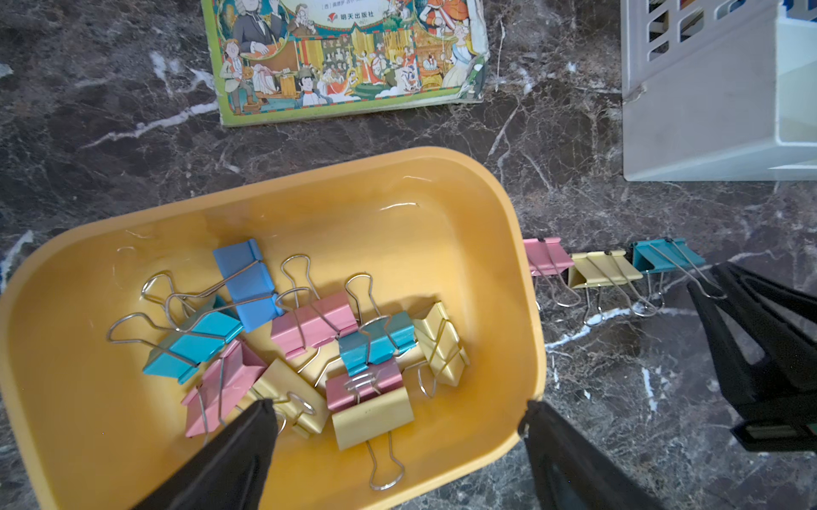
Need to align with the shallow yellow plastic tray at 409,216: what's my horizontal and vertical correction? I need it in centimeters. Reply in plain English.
Aligning the claw with the shallow yellow plastic tray at 409,216 in the end effector's frame takes 0.8 cm to the right and 1.7 cm up.

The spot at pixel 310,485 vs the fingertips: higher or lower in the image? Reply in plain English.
The spot at pixel 310,485 is lower in the image.

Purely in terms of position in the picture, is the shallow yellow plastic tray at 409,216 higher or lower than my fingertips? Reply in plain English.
The shallow yellow plastic tray at 409,216 is higher in the picture.

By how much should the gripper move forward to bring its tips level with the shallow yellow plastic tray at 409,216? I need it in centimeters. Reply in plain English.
Looking down the gripper's axis, the fingertips are behind the shallow yellow plastic tray at 409,216 by 13.4 cm.

